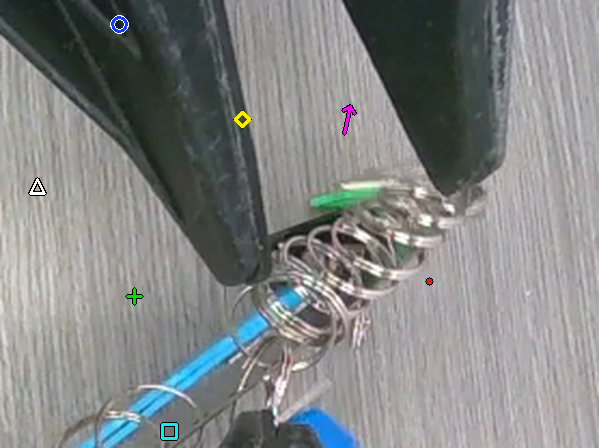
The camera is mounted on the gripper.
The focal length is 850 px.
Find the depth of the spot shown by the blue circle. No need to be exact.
118 mm

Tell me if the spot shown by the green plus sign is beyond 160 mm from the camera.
Yep

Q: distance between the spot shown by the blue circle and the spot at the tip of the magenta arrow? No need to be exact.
211 mm

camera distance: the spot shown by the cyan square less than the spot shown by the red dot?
Yep

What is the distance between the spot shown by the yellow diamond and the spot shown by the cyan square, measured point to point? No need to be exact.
184 mm

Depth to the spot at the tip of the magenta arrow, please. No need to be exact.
324 mm

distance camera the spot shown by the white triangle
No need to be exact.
286 mm

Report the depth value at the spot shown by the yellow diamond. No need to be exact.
118 mm

